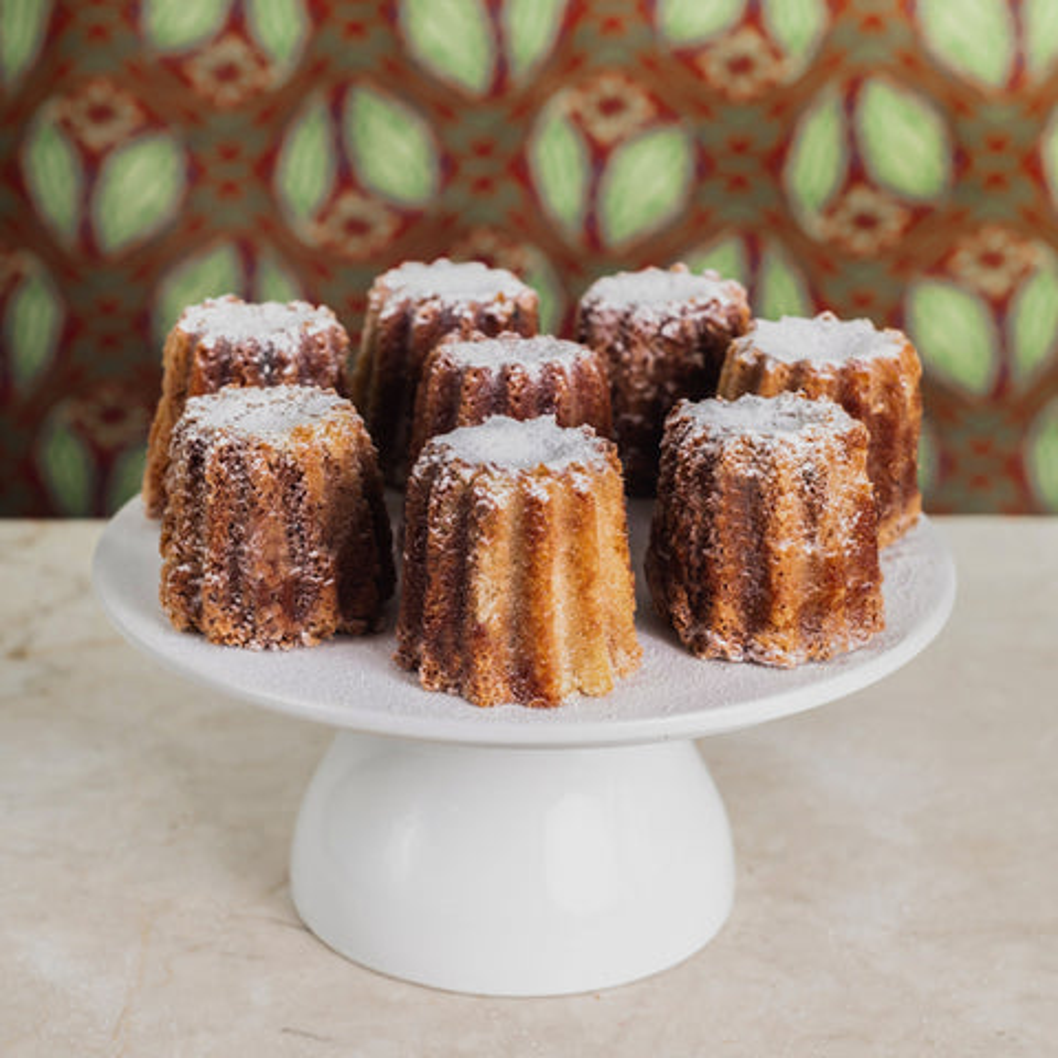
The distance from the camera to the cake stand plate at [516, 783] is 67.1cm.
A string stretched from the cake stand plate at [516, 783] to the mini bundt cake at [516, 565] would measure 7.5cm.
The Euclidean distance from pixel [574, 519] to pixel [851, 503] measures 6.7cm.
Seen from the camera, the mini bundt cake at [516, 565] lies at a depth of 61.7cm.
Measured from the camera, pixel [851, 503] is 64.3cm away.
